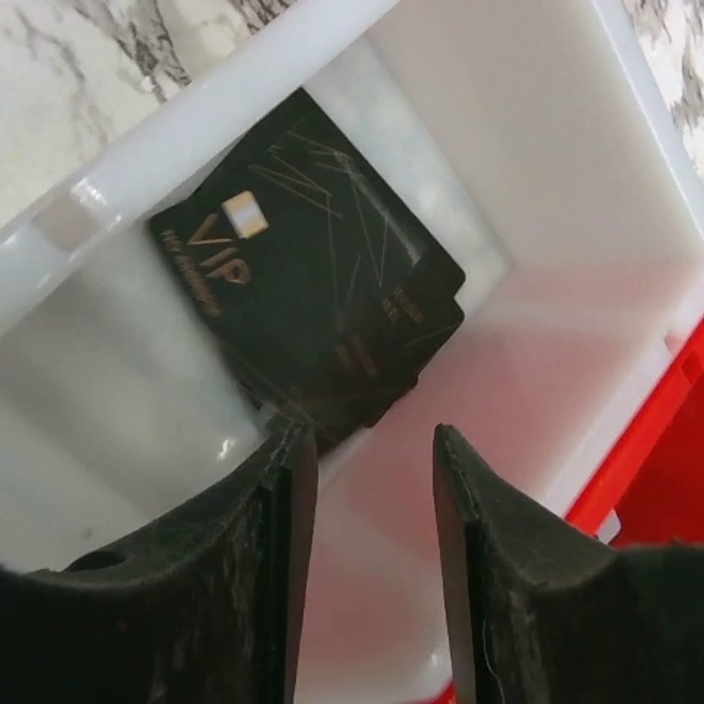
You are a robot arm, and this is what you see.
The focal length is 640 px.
- Depth estimate for the dark VIP card, please. Answer in centimetres. Number only.
= 19.1
- Would a 5 cm slot accommodate the dark VIP card widthwise?
= no
- What depth would a depth sensor at the camera report for the white bin in centimetres? Number only.
= 15.8
